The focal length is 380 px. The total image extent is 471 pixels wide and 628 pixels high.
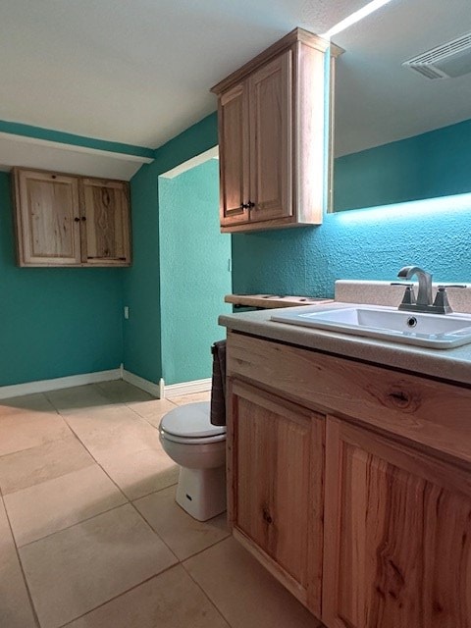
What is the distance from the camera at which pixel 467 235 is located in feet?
4.16

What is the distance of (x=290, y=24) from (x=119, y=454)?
7.55 ft

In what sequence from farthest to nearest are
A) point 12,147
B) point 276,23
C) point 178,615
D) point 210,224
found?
point 210,224, point 12,147, point 276,23, point 178,615

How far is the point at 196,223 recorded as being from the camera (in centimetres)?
325

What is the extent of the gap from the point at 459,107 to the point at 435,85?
0.13 m

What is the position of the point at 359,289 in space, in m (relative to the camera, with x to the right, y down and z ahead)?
(0.50, -0.10, 1.56)

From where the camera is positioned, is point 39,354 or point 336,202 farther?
point 39,354

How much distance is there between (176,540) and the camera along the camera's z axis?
155 cm

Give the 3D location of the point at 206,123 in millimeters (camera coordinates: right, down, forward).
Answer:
(-185, -1219, 2447)

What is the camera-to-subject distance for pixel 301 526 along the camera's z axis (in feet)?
3.59

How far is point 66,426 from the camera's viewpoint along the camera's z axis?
8.74 feet

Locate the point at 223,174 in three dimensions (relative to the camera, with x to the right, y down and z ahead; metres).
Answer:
(-0.07, -0.75, 2.06)

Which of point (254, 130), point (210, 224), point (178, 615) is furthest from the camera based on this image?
point (210, 224)

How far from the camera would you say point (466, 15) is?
4.05 ft

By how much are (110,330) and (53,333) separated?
503 mm

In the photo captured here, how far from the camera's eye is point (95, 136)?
280 cm

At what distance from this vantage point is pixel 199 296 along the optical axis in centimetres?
333

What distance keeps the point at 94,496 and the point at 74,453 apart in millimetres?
499

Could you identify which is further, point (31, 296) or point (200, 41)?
point (31, 296)

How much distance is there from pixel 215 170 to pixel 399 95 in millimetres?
2028

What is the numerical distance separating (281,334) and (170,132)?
2200mm

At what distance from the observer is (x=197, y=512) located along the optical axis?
1.67 metres

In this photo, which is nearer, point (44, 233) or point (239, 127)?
point (239, 127)
